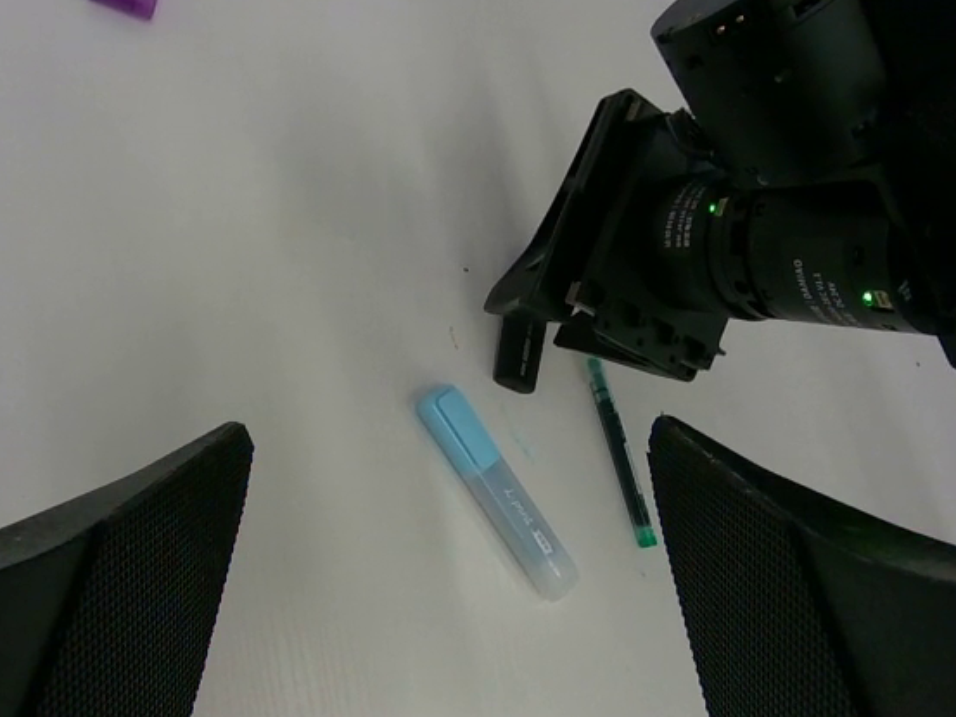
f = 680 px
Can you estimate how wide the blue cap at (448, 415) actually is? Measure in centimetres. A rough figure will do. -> approximately 2 cm
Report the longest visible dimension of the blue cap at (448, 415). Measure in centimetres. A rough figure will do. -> approximately 5 cm
